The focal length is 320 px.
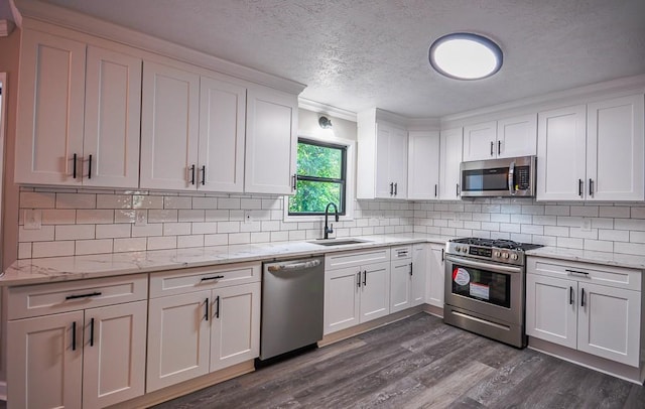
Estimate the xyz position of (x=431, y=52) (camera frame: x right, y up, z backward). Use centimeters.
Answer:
(79, 109, -229)

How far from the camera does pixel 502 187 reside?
11.3 feet

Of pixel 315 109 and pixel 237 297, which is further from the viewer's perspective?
pixel 315 109

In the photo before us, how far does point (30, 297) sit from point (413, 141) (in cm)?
396

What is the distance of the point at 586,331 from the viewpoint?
270 cm

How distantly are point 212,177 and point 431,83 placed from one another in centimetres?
212

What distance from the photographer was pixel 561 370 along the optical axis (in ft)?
8.79

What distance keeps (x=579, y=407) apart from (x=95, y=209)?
3.68 m

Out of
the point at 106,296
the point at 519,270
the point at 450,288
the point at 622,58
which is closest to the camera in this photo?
the point at 106,296

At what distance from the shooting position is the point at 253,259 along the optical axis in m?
2.47

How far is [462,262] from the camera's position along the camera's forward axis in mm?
3484

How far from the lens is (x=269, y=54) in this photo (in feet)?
7.98

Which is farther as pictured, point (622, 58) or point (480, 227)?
point (480, 227)

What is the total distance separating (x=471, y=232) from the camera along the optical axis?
412 cm

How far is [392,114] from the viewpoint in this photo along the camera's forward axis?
155 inches

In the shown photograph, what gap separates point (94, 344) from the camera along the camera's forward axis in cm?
185

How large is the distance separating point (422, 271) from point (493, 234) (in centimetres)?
97

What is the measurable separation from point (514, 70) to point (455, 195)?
171cm

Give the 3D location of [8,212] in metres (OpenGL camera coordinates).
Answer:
(-2.17, -0.05, -2.20)

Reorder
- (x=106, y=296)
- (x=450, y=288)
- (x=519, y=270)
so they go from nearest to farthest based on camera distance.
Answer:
(x=106, y=296)
(x=519, y=270)
(x=450, y=288)

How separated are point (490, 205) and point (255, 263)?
3.00 metres

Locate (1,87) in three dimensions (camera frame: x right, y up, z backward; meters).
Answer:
(-2.30, 0.84, -2.28)

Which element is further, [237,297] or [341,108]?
[341,108]
